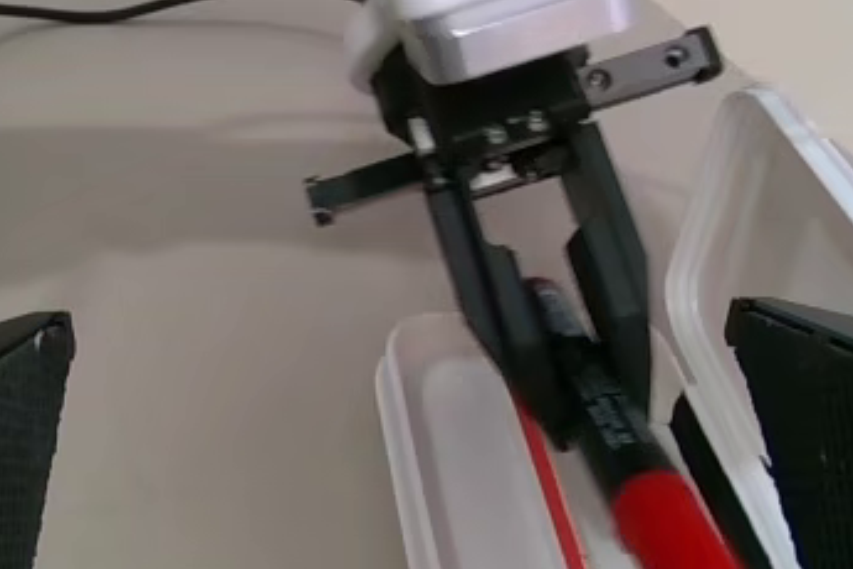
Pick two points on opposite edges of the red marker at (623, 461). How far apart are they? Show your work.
True span ≈ 1.6 cm
Endpoints: (596, 478), (656, 443)
Apparent span = sqrt((656 - 596)^2 + (478 - 443)^2) = 69 px
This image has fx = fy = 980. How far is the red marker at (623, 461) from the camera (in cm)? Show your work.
Depth = focal length * true span / apparent span = 980 * 1.6 / 69 = 22.7 cm
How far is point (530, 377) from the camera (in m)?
0.245
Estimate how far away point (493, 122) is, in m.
0.231
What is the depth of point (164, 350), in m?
0.297
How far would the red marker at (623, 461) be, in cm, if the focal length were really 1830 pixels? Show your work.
Depth = focal length * true span / apparent span = 1830 * 1.6 / 69 = 42.4 cm
